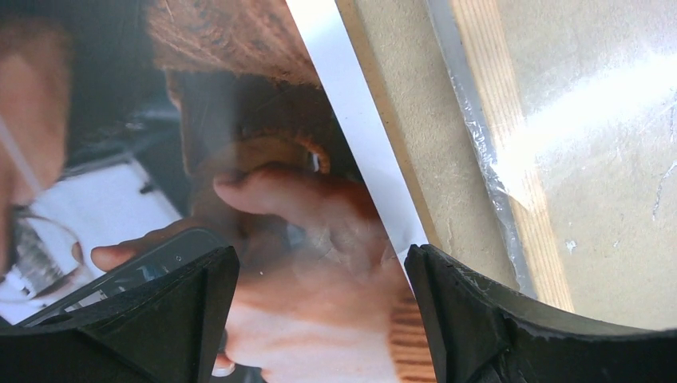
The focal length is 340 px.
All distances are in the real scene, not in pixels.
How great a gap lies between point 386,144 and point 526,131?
6.1 cm

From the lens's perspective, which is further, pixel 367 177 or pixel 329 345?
pixel 329 345

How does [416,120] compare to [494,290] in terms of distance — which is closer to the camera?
[494,290]

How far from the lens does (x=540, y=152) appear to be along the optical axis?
15.0cm

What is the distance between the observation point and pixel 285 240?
16.1cm

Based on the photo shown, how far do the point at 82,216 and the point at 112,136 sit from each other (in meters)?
0.043

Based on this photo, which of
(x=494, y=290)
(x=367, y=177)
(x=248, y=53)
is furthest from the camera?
(x=367, y=177)

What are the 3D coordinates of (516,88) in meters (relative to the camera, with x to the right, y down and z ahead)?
(0.071, -0.044, 0.140)

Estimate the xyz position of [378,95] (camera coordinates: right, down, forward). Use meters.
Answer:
(0.014, -0.040, 0.137)

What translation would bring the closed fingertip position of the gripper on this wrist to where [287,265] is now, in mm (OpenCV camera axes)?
(-19, 9, 18)

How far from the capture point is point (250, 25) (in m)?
0.125

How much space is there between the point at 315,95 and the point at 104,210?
4.30 inches

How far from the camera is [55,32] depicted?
0.412 feet

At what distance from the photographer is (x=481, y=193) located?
0.157 m

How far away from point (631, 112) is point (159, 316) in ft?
0.625

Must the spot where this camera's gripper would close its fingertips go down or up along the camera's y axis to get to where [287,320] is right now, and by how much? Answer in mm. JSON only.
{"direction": "down", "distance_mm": 41}

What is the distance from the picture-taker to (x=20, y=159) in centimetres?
14.4

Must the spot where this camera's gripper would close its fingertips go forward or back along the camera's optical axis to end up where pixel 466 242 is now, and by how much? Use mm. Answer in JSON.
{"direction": "forward", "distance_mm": 19}

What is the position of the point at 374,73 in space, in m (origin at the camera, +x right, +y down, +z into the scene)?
(0.012, -0.048, 0.134)

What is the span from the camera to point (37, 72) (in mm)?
131

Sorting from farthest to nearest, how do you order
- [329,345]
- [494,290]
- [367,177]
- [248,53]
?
[329,345], [367,177], [248,53], [494,290]

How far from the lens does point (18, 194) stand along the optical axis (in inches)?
5.89

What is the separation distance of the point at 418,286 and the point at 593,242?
0.306 feet

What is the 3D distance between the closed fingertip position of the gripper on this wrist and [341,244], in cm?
1.5

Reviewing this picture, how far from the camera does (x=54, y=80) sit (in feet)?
0.433

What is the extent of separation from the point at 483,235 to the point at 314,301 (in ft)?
0.294

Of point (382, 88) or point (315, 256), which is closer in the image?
point (382, 88)
